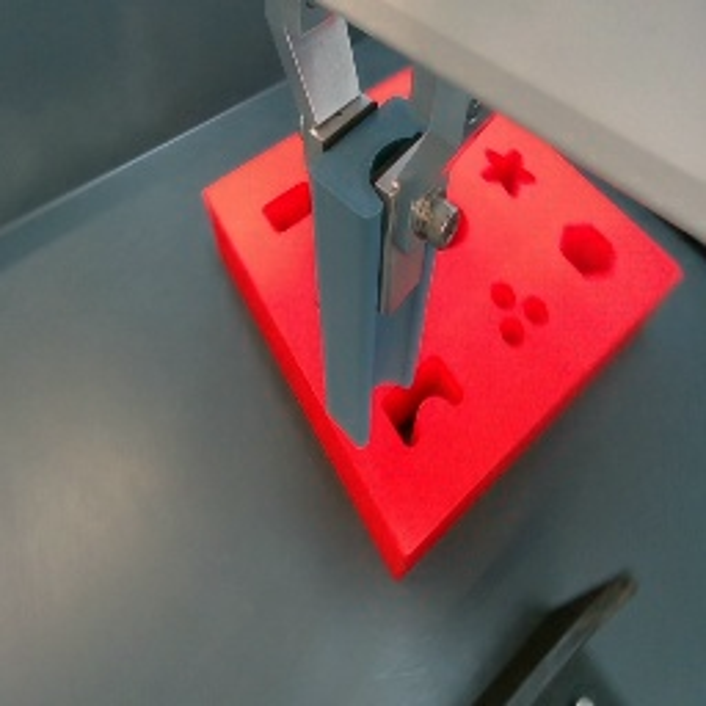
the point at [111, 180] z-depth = 37.6 centimeters
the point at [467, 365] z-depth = 24.1 centimeters
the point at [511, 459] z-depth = 24.7 centimeters
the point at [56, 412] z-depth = 28.4 centimeters
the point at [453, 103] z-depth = 9.8 centimeters
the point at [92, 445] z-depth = 27.4 centimeters
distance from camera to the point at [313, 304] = 25.9 centimeters
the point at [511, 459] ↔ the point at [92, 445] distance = 26.0 centimeters
